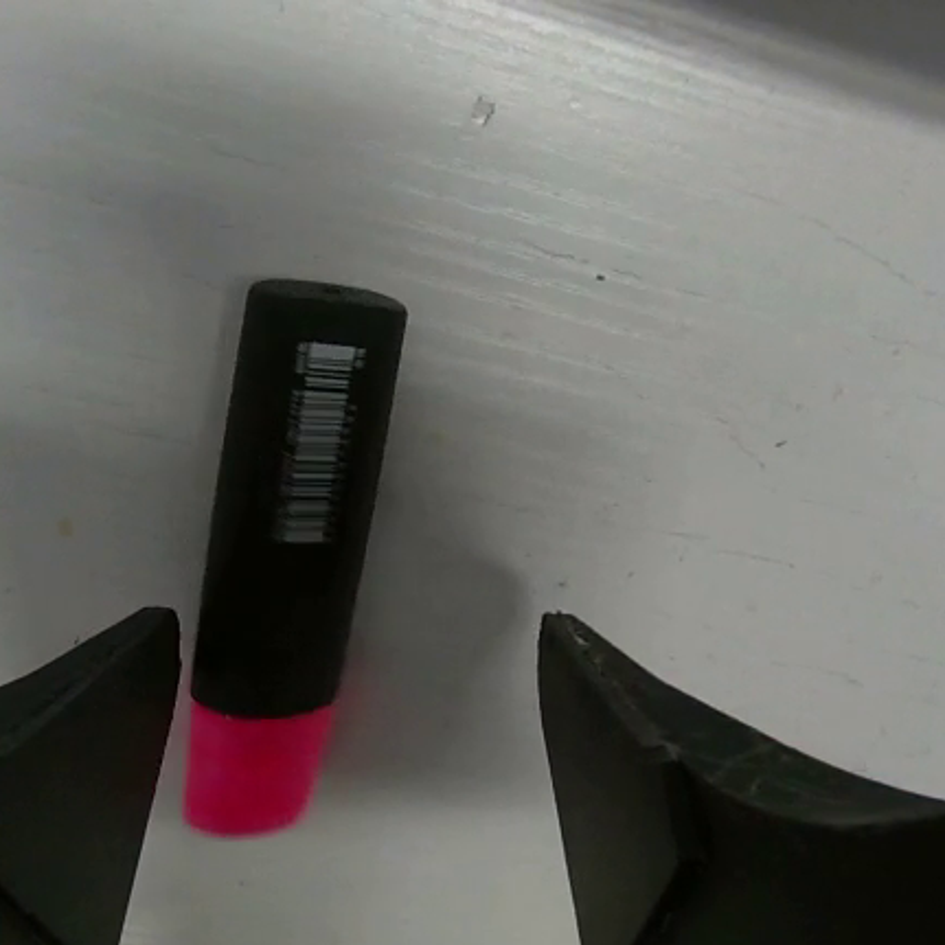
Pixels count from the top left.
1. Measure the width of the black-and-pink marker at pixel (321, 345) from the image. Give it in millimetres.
25
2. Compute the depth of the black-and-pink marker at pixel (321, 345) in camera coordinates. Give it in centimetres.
12.4
